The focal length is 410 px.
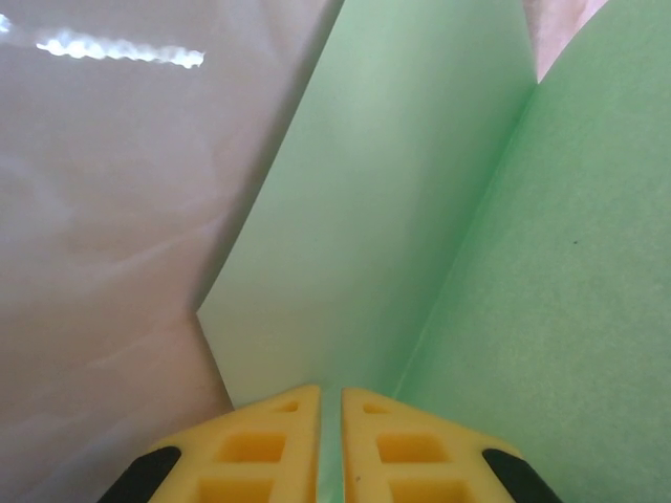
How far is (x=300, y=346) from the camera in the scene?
3.35 inches

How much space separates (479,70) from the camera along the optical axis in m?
0.10

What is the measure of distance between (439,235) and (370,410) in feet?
0.17

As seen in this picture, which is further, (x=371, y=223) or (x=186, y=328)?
(x=371, y=223)

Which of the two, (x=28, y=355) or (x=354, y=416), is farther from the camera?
(x=354, y=416)

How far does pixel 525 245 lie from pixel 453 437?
4.7cm

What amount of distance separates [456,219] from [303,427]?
6.9cm

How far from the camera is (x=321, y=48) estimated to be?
0.205 feet

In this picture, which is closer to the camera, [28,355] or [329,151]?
[28,355]

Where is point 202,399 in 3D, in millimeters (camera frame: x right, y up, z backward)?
(-24, -27, -77)

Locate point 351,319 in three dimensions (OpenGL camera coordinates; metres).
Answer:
(0.005, -0.015, -0.094)

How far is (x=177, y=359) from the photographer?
0.224ft

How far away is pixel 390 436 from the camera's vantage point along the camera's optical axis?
70mm

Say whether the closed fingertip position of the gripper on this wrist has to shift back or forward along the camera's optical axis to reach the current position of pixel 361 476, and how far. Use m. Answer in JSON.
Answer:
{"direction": "back", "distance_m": 0.036}

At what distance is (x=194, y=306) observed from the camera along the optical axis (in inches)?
2.60

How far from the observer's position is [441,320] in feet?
0.37

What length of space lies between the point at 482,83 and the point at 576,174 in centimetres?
3.3

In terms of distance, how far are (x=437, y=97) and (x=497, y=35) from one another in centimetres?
2.6

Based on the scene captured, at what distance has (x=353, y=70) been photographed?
0.07m

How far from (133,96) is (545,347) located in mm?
81

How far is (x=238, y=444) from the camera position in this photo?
0.231 ft

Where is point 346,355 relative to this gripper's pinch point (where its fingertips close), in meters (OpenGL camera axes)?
(0.003, 0.011, -0.003)

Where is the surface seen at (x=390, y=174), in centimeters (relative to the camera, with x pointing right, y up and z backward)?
(1.3, 1.7, -8.6)

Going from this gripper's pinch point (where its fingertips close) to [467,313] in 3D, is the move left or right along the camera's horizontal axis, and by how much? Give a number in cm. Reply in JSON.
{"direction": "right", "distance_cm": 3.4}

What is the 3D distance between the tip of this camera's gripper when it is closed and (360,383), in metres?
0.01
